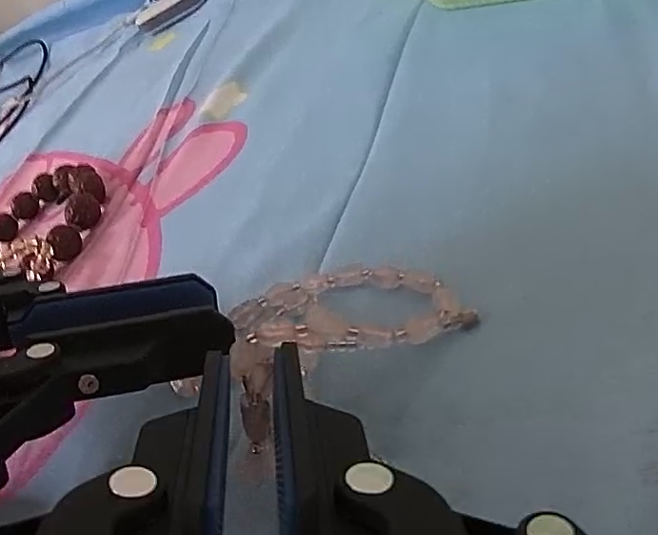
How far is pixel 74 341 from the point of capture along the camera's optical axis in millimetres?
134

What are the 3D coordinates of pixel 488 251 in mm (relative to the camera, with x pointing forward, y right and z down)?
(150, 42, -4)

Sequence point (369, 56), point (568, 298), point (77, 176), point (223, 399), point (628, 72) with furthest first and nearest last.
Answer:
point (77, 176) → point (369, 56) → point (628, 72) → point (568, 298) → point (223, 399)

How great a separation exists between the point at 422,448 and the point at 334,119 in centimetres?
13.6

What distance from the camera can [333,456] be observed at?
91 millimetres

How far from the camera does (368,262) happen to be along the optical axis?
0.166m

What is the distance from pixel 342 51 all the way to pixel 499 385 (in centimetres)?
17.9

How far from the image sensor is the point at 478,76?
0.648 ft

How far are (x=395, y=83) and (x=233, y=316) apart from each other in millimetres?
110

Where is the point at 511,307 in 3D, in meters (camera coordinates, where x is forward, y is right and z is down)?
(0.136, 0.044, 0.010)

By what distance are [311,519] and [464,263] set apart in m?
0.090

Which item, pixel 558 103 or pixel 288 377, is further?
pixel 558 103

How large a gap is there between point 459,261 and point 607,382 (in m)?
0.053

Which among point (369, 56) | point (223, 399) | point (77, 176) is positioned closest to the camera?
point (223, 399)

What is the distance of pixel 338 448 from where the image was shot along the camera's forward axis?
0.093 m

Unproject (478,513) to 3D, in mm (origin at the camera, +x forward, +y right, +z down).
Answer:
(109, 31, 50)

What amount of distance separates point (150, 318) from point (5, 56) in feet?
2.112

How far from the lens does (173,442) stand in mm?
92

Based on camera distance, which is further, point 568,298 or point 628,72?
point 628,72

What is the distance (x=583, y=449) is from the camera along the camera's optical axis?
0.107m

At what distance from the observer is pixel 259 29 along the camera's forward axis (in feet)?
1.014

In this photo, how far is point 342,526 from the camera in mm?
77
